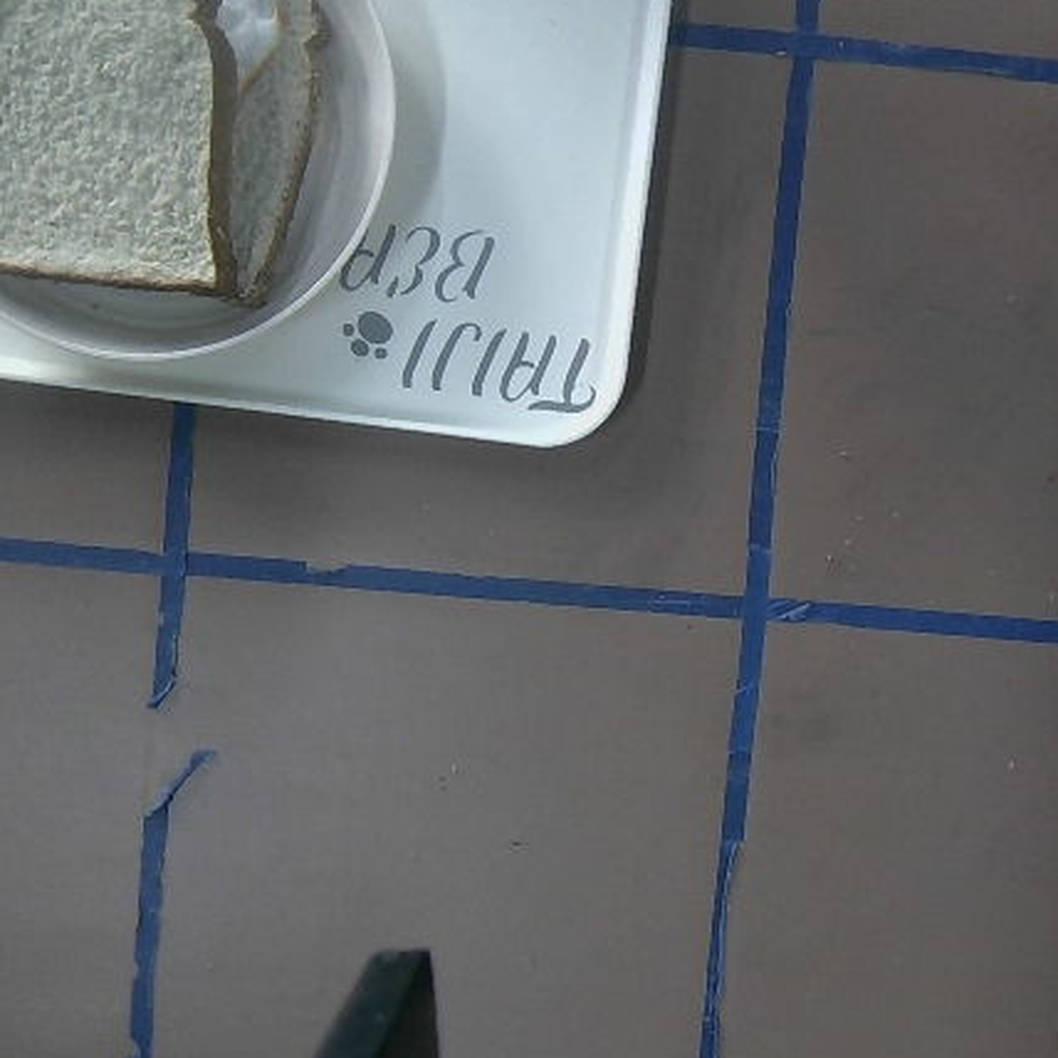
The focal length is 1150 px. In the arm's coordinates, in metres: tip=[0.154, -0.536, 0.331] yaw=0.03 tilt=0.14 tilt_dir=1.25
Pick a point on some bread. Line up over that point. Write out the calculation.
Bread: pixel (97, 63)
Where the gripper would land: (688, 705)
Gap right in the image ≈ -0.219 m
Gap up in the image ≈ 0.256 m
Image right, in the arm's axes = (cos(yaw), sin(yaw)) = (cos(0.03), sin(0.03)) = (1.000, 0.030)
Image up, in the arm's axes = (-sin(yaw), cos(yaw)) = (-0.030, 1.000)
Move = gap right × image right + gap up × image up = -0.219 × (1.000, 0.030) + 0.256 × (-0.030, 1.000) = (-0.227, 0.249) m
New position = tip + move = (0.154, -0.536) + (-0.227, 0.249) = (-0.073, -0.287) m
Distance to move = √((-0.227)² + 0.249²) = 0.337 m
Lined up to begin with (within 0.02 m)? 0.337 ≥ 0.02, so no
